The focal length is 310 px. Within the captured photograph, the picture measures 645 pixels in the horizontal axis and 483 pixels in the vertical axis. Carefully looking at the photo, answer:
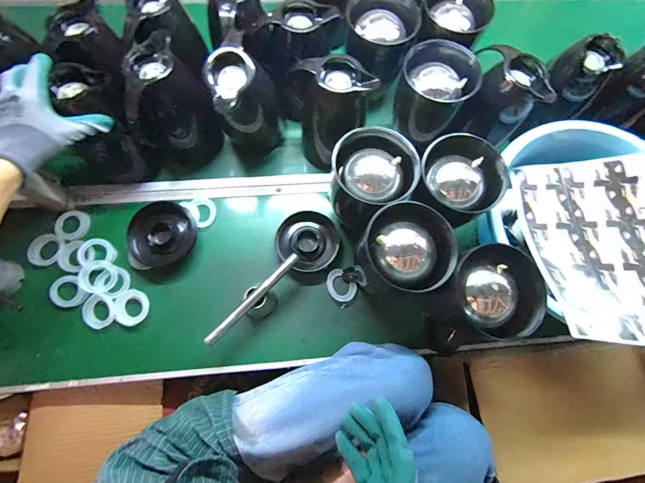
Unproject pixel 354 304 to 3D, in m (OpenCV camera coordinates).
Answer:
(0.060, 0.118, 0.577)

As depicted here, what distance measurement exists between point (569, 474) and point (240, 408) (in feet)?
1.78

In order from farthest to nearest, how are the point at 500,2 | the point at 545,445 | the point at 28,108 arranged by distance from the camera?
the point at 500,2
the point at 545,445
the point at 28,108

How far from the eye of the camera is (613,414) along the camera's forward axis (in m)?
0.53

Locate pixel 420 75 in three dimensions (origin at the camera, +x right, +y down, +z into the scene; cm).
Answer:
(17.4, -29.6, 54.8)

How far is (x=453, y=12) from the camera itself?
0.59 meters

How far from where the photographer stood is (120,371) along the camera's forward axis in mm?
540

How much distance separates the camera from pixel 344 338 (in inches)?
22.41

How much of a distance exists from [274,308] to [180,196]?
294 mm

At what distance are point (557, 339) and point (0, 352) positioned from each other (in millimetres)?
1003

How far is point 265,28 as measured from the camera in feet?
1.75

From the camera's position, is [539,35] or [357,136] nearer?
[357,136]

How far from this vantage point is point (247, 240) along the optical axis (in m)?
0.61

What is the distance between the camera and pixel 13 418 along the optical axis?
0.57m

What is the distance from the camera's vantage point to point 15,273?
21.63 inches

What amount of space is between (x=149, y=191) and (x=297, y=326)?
39.3 centimetres

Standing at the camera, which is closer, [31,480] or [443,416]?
[443,416]

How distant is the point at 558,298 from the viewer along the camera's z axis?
1.588 ft

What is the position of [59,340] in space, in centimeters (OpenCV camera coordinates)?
(-46.7, 17.6, 54.6)

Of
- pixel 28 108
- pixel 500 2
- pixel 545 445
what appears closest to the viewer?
pixel 28 108

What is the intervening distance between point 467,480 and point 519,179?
517 mm

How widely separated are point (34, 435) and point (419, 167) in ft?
2.58

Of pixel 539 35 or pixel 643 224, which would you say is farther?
pixel 539 35
